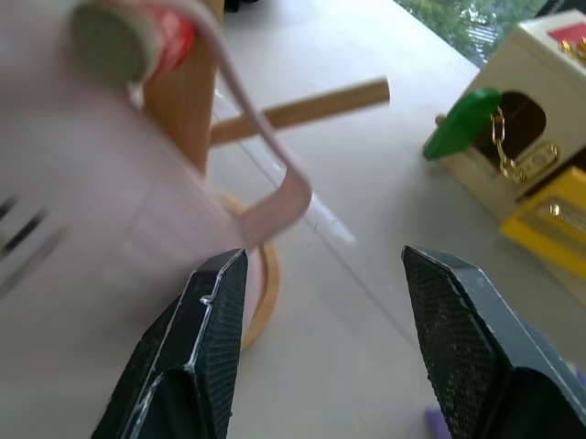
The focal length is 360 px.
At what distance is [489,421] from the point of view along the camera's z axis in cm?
6.1

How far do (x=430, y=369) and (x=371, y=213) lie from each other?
0.756 ft

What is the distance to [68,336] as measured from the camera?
0.276ft

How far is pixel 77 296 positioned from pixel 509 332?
3.46 inches

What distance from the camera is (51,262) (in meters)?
0.076

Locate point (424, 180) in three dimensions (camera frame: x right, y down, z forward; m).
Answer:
(0.131, -0.037, 0.347)

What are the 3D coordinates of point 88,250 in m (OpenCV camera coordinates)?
(-0.044, 0.007, 0.080)

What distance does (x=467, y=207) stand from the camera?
339 mm

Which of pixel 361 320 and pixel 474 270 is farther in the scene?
pixel 361 320

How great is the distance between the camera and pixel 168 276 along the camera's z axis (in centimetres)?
9.1

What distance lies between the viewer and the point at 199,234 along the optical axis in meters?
0.100

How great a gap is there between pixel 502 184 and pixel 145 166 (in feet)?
1.070

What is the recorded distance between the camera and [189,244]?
0.096 meters

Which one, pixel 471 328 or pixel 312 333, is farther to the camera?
pixel 312 333

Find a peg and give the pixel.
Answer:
(311, 104)

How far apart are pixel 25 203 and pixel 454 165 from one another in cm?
35.8

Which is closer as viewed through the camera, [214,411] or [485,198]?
[214,411]

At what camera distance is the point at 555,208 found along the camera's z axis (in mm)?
262
